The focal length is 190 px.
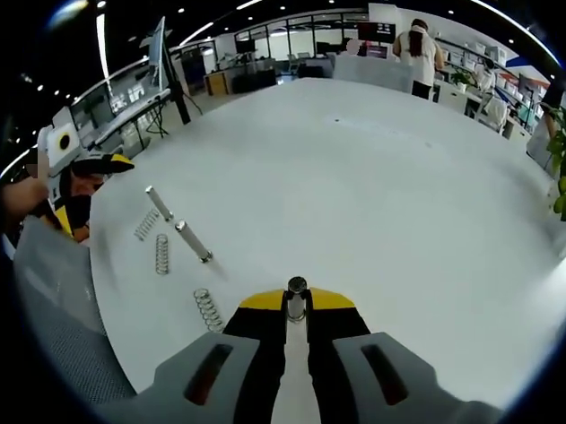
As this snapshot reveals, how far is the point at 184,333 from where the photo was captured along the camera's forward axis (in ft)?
0.45

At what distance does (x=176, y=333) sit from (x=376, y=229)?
237 millimetres

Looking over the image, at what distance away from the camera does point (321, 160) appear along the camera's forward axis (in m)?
0.29

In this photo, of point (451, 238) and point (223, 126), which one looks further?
point (223, 126)

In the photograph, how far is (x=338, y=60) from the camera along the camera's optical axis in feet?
2.66

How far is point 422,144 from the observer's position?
1.012 ft

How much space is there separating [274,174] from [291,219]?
92 mm

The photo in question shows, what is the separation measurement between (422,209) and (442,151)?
0.22 metres

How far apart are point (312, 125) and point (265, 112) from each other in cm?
18.3

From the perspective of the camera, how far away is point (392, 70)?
0.66m

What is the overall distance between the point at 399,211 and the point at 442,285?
107mm

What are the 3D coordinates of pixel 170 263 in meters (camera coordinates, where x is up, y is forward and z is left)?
(-0.062, 0.194, 0.135)

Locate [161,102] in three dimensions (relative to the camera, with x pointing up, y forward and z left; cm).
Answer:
(32.5, 41.4, 37.2)

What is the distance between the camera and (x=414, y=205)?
0.20 m

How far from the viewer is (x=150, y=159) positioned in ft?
1.39

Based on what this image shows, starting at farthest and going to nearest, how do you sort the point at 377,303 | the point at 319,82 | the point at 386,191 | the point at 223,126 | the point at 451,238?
the point at 319,82, the point at 223,126, the point at 386,191, the point at 451,238, the point at 377,303

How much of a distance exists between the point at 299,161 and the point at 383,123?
0.28m

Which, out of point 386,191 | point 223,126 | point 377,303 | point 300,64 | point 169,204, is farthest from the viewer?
point 300,64

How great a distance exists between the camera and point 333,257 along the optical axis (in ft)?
0.58

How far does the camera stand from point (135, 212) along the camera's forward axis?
269mm

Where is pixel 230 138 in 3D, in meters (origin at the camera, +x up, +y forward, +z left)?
(0.167, 0.401, 0.122)

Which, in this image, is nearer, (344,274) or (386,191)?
(344,274)

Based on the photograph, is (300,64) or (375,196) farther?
(300,64)
